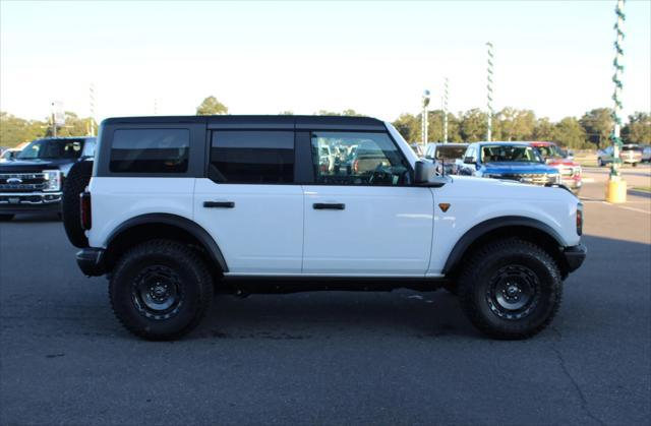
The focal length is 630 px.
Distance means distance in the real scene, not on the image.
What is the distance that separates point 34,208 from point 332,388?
12.0 m

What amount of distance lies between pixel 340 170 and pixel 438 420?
2397 mm

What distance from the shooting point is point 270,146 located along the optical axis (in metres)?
5.51

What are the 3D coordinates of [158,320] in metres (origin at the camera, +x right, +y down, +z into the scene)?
(-1.46, 0.94, 5.47)

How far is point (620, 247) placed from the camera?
1061 centimetres

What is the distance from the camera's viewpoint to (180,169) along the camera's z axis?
5.50 meters

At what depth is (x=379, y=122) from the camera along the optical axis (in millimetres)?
5543

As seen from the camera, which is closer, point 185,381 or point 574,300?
point 185,381

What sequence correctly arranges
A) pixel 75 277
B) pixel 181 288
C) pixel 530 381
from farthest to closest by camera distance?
1. pixel 75 277
2. pixel 181 288
3. pixel 530 381

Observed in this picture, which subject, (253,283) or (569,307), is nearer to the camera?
(253,283)

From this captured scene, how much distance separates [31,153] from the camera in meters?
15.7

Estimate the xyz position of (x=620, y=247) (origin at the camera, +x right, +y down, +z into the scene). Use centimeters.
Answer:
(499, 58, 1061)

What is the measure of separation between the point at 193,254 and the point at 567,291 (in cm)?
445

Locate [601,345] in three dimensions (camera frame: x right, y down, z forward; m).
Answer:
(2.36, 1.13, 5.38)

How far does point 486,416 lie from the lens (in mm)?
3938

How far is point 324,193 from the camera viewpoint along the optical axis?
17.7ft

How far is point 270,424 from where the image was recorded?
3838 millimetres

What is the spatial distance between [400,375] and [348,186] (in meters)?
1.67

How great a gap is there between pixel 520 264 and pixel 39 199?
12.0 meters

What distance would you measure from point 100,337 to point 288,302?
2089mm

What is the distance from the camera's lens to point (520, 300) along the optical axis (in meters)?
5.59

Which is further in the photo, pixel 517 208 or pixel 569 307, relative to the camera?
pixel 569 307

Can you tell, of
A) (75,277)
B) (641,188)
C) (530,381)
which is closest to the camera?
(530,381)
